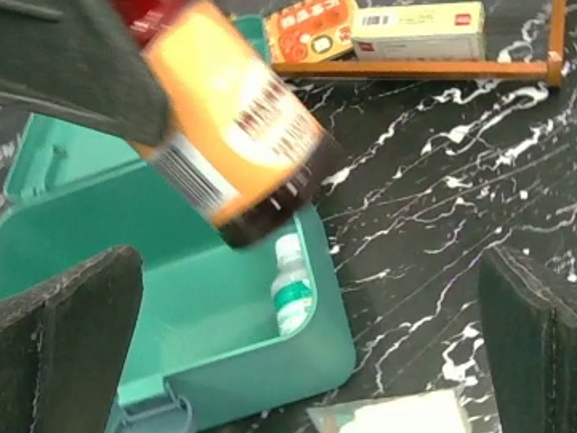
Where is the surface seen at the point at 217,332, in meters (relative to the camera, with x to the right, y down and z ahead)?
(-0.054, 0.089, 0.496)

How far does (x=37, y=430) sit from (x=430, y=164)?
0.45 meters

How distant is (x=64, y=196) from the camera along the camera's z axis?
454 millimetres

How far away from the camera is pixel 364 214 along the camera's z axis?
51.0 centimetres

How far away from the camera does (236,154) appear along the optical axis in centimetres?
16.1

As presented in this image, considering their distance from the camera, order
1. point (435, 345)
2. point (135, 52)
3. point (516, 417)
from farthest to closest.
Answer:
point (435, 345), point (135, 52), point (516, 417)

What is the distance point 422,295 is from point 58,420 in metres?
0.38

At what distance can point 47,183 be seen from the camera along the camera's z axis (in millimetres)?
510

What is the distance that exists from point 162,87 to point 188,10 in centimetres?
2.2

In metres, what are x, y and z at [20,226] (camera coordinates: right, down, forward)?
(-0.188, 0.007, 0.461)

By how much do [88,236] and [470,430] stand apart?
1.011 feet

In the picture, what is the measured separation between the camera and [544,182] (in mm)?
472

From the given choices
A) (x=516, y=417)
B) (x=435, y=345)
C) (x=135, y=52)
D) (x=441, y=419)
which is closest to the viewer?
(x=516, y=417)

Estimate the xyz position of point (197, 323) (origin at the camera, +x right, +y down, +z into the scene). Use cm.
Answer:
(-7.0, 8.3, 50.6)

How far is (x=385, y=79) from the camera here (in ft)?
1.87

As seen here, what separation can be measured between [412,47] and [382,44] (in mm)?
26

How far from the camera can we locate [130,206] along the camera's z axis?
47.7cm

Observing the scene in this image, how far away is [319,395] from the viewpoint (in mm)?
450

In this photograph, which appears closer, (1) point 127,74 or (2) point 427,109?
(1) point 127,74

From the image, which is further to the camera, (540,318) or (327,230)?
(327,230)

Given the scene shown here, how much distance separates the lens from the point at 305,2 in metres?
0.63

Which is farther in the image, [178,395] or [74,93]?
[178,395]

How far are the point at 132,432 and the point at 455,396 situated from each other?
0.20 meters
